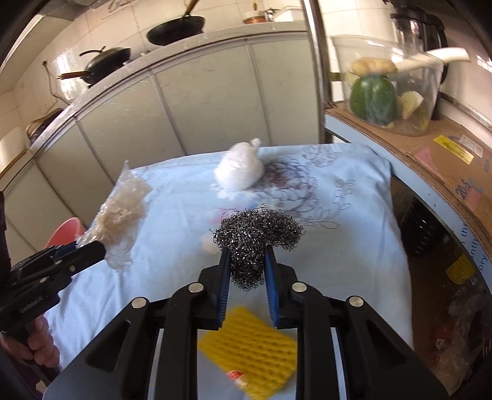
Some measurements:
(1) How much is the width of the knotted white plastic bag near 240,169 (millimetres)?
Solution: About 67 millimetres.
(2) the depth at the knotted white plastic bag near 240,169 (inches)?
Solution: About 9.1 inches.
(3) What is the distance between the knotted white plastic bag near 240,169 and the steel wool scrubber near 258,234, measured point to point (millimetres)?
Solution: About 130 millimetres.
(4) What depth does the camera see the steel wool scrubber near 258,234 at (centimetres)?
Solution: About 11.8 centimetres.
